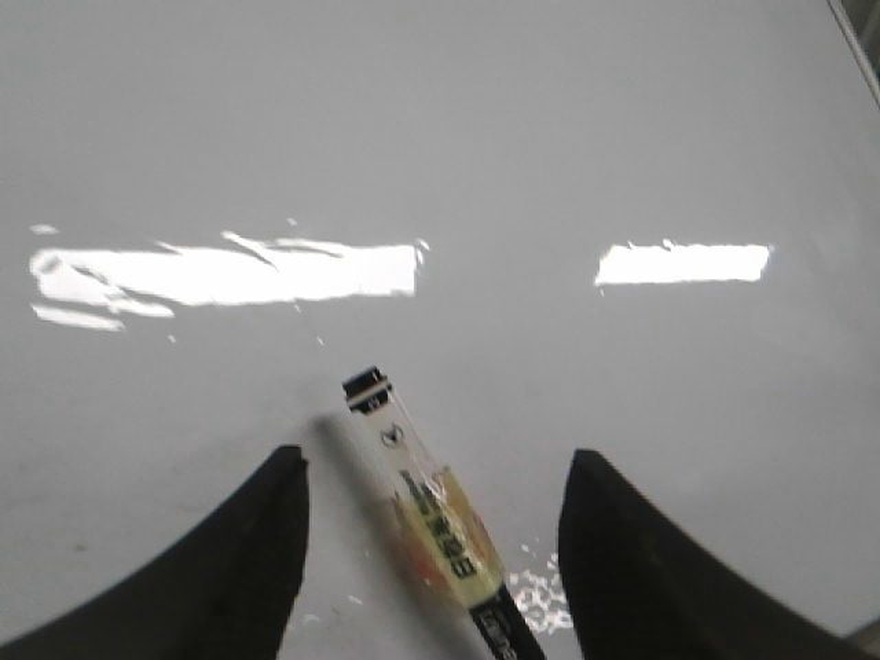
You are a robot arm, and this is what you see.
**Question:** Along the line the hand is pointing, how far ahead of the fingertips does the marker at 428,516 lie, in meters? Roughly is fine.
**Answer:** The forward distance from the fingertips along the tool axis to the marker at 428,516 is 0.08 meters.

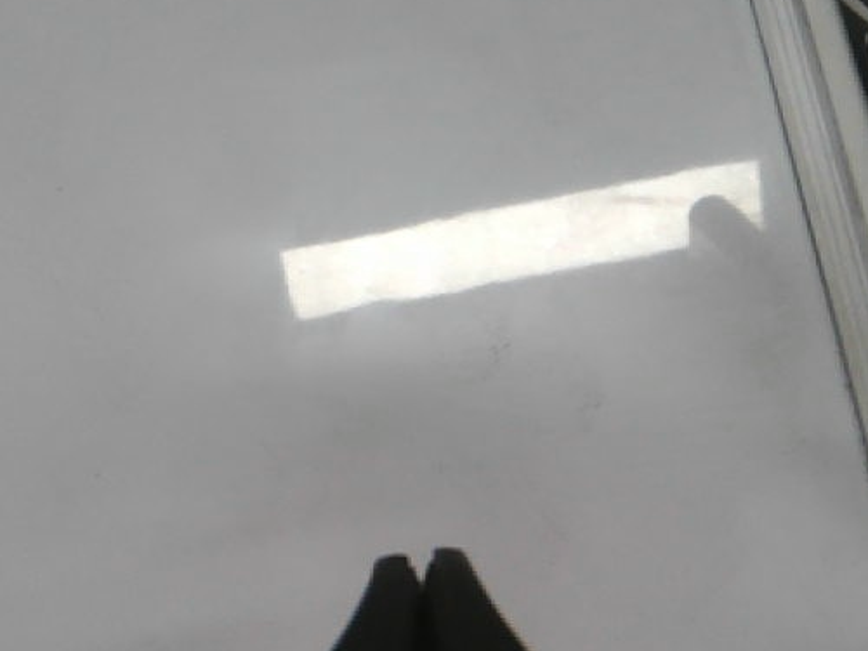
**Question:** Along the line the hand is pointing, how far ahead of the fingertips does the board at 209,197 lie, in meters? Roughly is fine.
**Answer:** The forward distance from the fingertips along the tool axis to the board at 209,197 is 0.14 meters.

